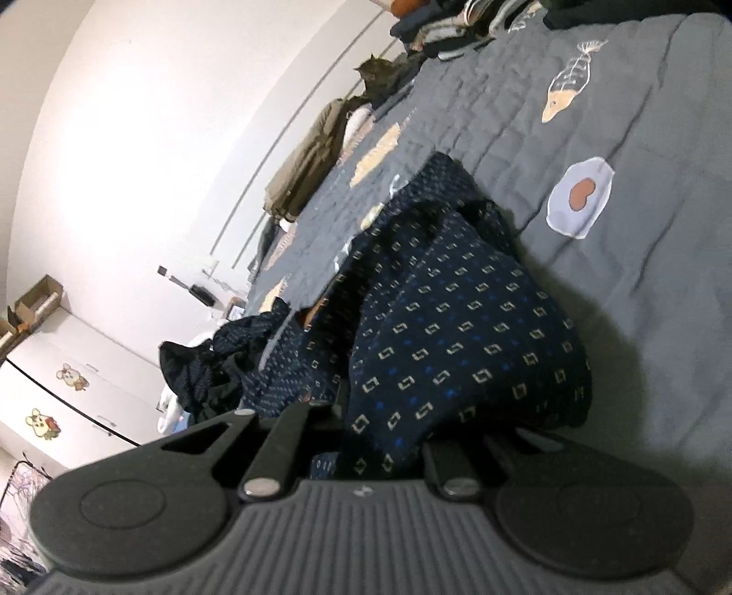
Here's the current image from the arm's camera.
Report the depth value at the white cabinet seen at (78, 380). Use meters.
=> 1.680
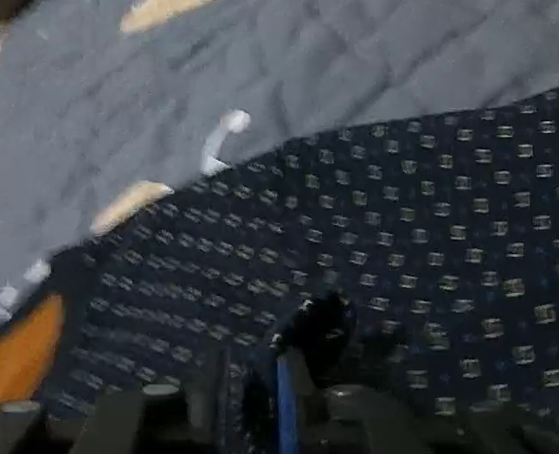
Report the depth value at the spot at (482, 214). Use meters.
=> 0.199
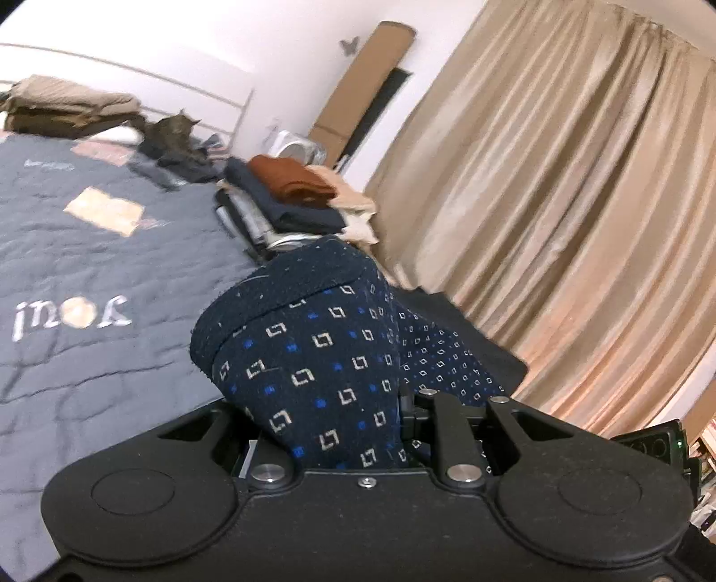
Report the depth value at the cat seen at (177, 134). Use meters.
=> 1.200
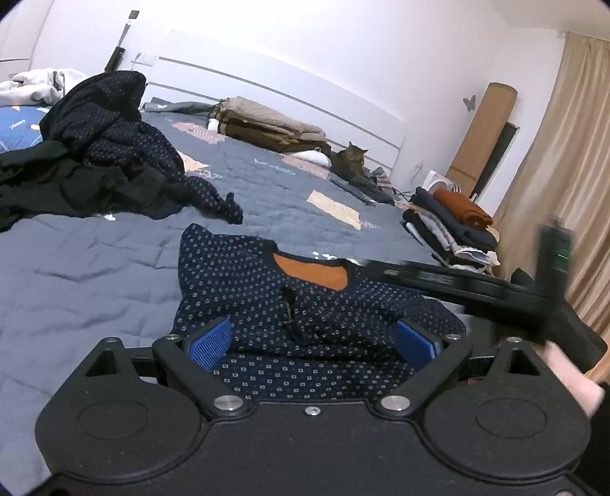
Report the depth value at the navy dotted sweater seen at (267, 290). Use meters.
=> 0.385
